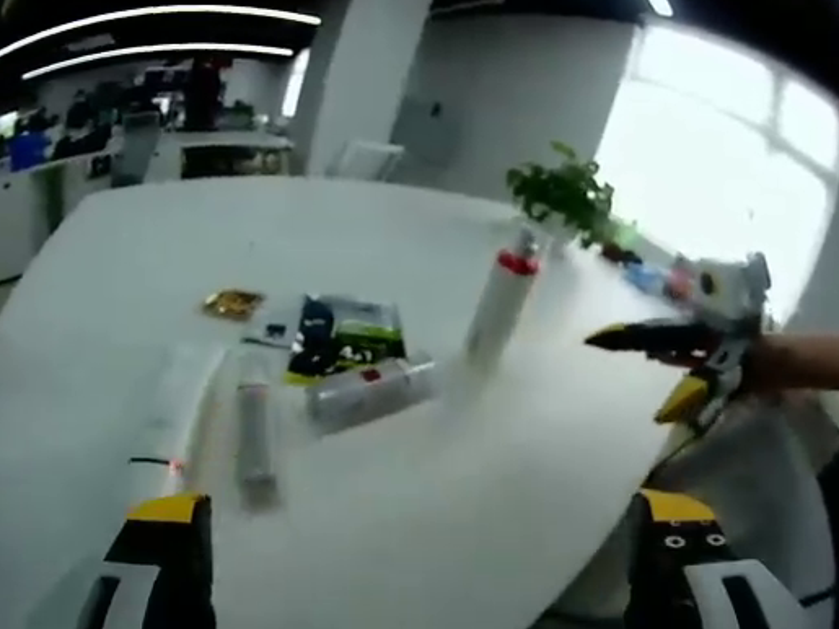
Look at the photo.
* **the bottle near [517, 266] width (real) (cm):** 4
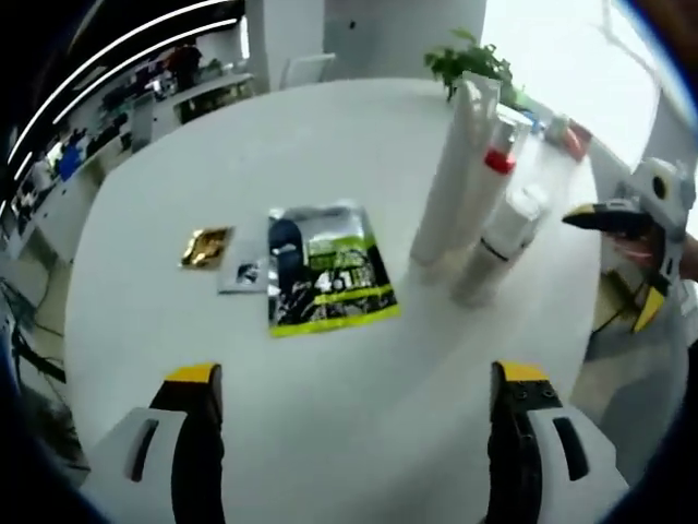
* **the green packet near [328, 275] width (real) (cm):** 12
